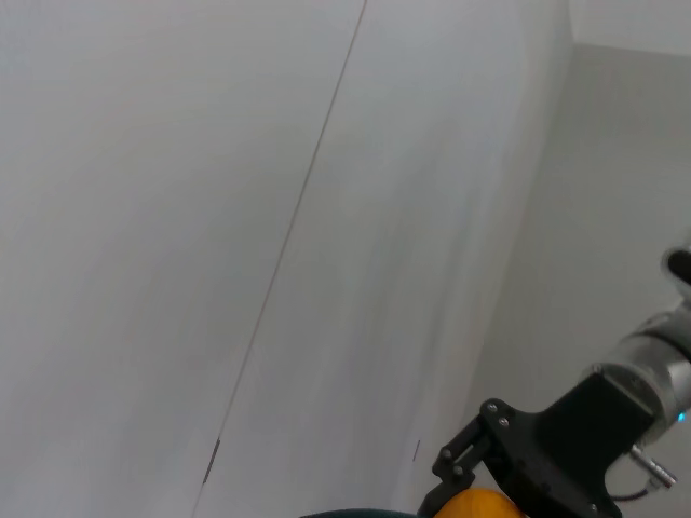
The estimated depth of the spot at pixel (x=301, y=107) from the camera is 635 mm.
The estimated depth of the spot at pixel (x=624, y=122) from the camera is 1710 mm.
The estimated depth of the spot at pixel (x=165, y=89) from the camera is 473 mm.
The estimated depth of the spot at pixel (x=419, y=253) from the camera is 1043 mm.
